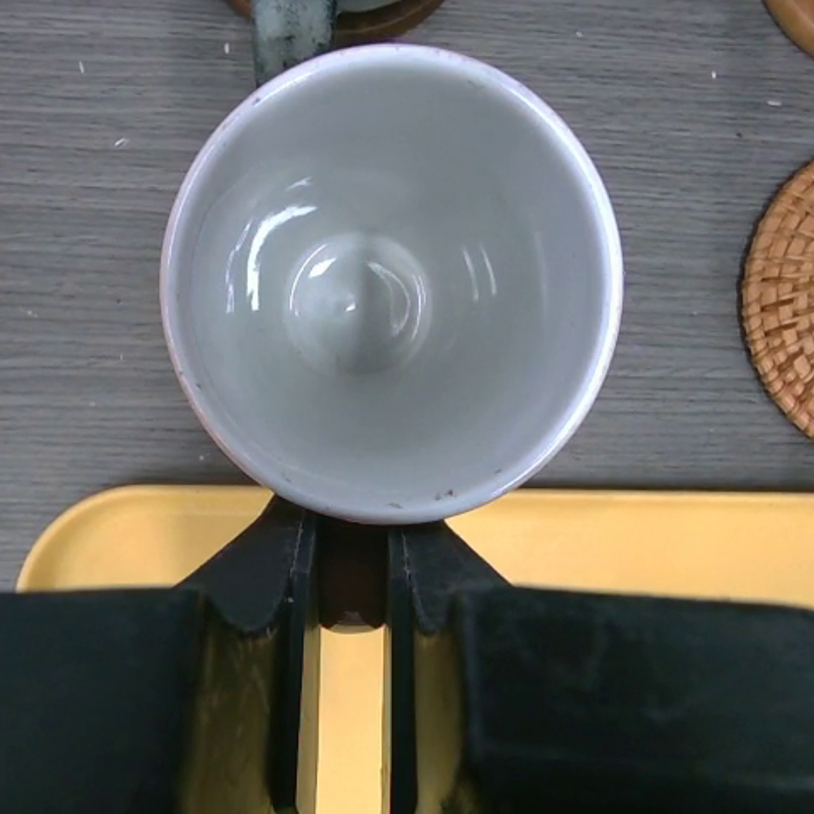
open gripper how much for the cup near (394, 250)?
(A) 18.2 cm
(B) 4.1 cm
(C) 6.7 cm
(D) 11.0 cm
C

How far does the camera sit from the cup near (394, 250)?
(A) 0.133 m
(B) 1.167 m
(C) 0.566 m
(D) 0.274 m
A

